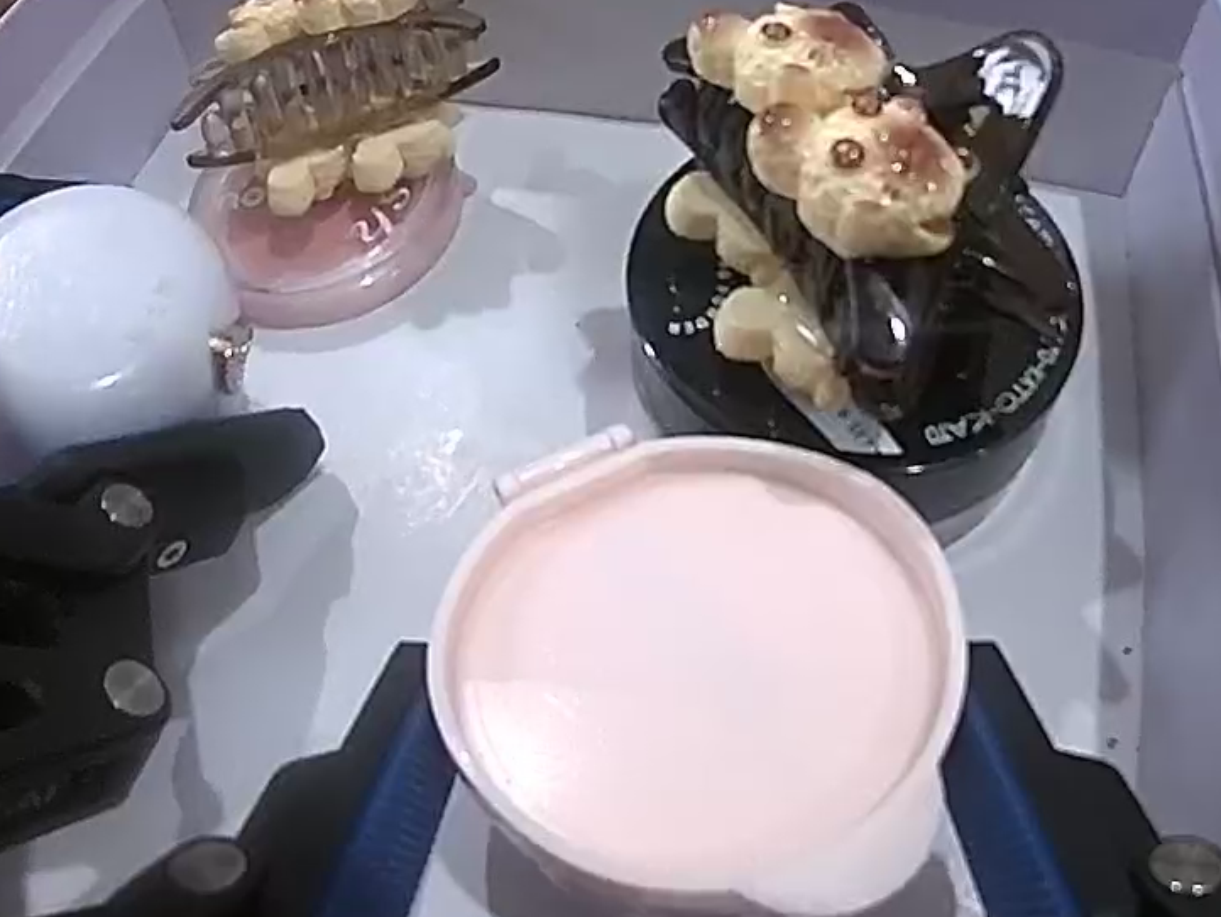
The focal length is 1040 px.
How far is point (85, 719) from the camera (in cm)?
8.6
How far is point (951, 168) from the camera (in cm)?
10.6
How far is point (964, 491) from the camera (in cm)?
13.7
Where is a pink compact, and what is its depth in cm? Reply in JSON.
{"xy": [697, 658], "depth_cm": 11.0}
